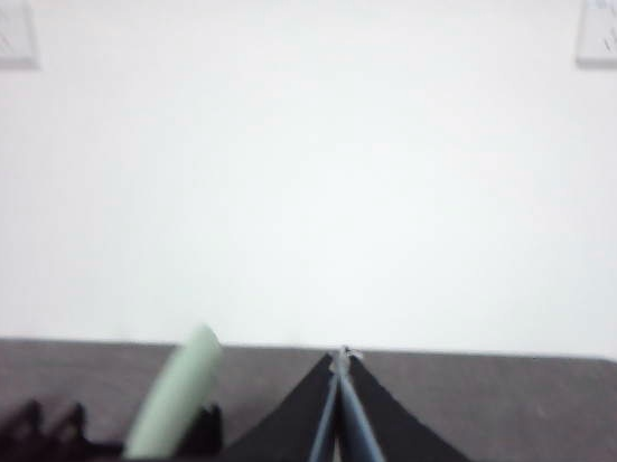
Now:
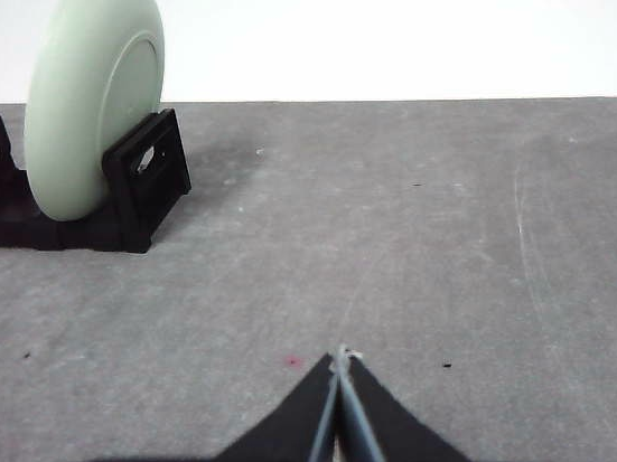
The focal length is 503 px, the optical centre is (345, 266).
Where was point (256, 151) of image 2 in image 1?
hidden
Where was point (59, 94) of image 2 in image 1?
[154, 448]
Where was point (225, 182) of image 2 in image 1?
hidden
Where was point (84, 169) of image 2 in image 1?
out of view
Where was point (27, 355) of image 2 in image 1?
out of view
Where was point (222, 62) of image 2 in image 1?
[256, 318]
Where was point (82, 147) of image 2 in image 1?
out of view
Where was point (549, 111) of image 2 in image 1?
[523, 371]
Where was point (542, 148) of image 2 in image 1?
[516, 421]
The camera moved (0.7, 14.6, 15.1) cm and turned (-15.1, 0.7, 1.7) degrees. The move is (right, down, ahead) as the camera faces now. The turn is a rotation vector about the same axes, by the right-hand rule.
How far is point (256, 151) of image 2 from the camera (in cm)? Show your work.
Same point in image 1: hidden, so can't triangulate
Depth by eye ≈ 56.5 cm
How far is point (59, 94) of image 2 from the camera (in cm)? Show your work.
Same point in image 1: (154, 448)
Lens distortion: small
Corrected for the turn = (154, 448) rotated by (15.1, -0.7, -1.7) degrees = (162, 314)
Parallax in y = 314 - 94 = 220 px
Pixels from centre = 314 - 266 = 48 px
Depth = (focal length · move down - pixels from centre · move ahead) / parallax = (503 · 14.6 - 48 · 15.1) / 220 = (7343.8 - 724.8) / 220 = 6619 / 220 = 30.1 cm
